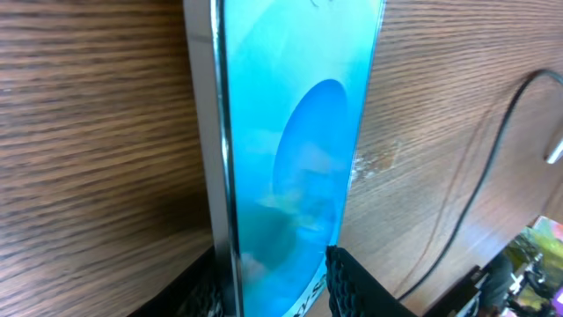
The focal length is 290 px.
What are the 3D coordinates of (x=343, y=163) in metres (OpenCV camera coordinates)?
(0.024, 0.001, 0.110)

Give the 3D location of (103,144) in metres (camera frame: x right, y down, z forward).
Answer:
(-0.043, -0.004, 0.068)

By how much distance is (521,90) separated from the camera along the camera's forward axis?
0.21 m

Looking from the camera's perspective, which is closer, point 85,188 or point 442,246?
point 85,188

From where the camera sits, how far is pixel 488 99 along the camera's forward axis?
191mm

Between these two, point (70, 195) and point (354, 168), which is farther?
point (354, 168)

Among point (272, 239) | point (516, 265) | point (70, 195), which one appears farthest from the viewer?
point (516, 265)

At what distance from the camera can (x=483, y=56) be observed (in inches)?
6.24

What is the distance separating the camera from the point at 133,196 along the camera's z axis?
0.256 feet

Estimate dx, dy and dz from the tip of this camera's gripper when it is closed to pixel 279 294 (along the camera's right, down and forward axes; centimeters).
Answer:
(0.0, 1.8, 1.3)

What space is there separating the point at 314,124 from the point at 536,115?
0.31 meters

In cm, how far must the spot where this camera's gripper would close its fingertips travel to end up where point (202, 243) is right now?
2.8

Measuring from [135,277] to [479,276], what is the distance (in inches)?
23.37

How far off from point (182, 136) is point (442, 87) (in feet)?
0.44

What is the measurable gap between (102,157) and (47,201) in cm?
1.6

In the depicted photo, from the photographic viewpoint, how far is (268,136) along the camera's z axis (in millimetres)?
73

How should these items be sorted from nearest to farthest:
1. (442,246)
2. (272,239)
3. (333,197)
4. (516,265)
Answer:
1. (272,239)
2. (333,197)
3. (442,246)
4. (516,265)

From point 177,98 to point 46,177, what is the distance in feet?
0.11

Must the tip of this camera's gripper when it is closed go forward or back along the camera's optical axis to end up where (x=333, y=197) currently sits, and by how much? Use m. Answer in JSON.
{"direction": "forward", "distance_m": 0.020}

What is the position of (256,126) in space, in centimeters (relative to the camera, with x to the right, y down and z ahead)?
(-0.6, -0.8, 6.8)

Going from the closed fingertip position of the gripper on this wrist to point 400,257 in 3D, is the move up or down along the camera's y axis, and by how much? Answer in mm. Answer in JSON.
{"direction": "down", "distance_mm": 47}

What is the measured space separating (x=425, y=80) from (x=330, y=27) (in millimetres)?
83

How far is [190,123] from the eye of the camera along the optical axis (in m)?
0.08

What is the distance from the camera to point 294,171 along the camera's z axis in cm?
8.7

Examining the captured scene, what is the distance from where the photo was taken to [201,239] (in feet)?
0.33

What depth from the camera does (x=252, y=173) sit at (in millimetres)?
74

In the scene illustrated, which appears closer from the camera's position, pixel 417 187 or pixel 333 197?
pixel 333 197
